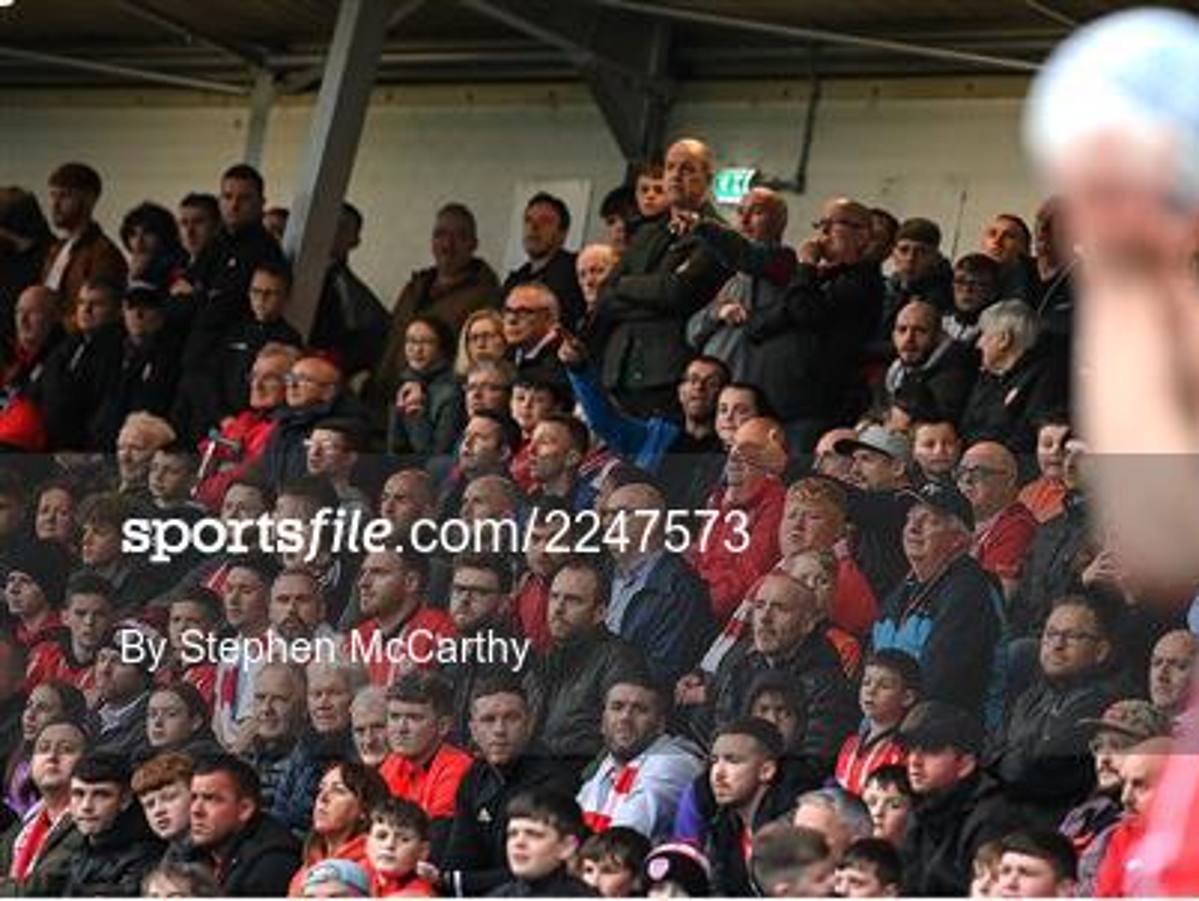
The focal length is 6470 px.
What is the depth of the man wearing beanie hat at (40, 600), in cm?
1870.3
